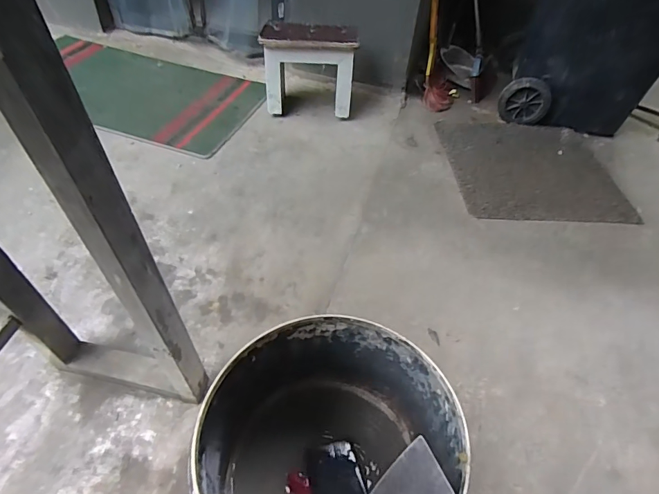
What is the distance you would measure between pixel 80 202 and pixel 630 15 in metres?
1.609

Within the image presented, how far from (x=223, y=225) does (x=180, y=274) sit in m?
0.178

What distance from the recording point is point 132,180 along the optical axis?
1244mm

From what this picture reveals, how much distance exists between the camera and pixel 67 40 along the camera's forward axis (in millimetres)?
1697

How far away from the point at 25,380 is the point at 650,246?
1.585m

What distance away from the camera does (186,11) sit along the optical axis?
161.7cm

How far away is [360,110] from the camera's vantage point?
5.027 feet

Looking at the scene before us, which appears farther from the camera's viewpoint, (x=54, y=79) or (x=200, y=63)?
(x=200, y=63)

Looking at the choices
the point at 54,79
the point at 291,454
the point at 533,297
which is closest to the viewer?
the point at 54,79

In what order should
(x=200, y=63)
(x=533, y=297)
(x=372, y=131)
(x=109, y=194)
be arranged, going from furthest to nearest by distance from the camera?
(x=200, y=63)
(x=372, y=131)
(x=533, y=297)
(x=109, y=194)

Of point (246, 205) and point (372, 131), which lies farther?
point (372, 131)

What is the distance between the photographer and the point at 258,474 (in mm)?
626

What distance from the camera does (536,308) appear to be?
103.1 cm

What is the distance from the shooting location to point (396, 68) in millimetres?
1587

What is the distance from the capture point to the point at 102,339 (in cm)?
91.9

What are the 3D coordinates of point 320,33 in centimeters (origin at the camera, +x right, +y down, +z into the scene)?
(-2.9, -70.5, 139.7)

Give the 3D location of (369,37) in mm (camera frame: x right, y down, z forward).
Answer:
(149, -771, 1553)

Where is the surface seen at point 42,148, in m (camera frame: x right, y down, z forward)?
(-0.265, -0.091, 0.391)

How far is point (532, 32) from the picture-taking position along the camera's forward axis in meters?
1.490

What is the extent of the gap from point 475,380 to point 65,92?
0.872 m

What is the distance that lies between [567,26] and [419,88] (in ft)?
1.671

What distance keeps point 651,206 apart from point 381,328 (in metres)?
1.250

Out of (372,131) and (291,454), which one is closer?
(291,454)
